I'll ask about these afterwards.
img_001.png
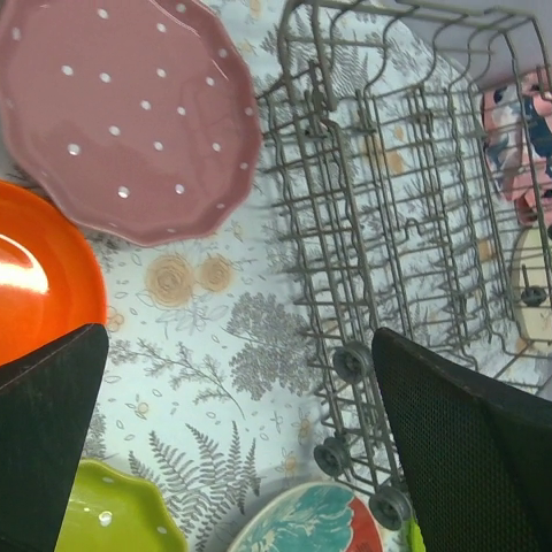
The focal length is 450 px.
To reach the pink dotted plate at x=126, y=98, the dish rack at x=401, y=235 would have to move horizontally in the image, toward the left.
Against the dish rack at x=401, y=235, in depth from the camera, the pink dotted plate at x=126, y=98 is closer.
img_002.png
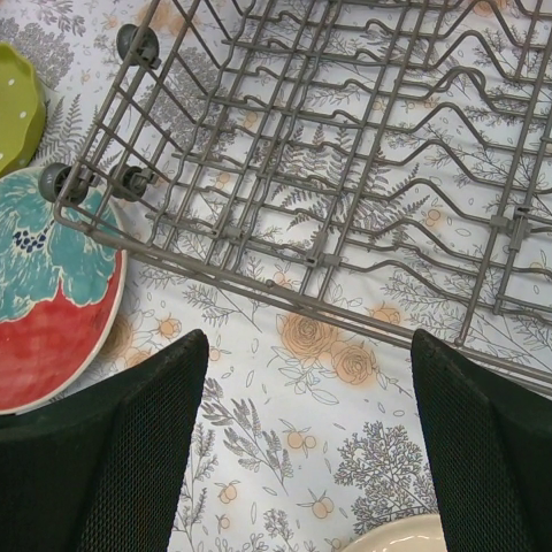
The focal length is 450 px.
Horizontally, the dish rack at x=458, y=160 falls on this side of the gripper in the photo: right
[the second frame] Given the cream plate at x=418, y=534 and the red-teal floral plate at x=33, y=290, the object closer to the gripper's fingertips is the cream plate.
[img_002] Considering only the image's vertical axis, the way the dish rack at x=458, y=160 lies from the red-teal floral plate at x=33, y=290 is up.
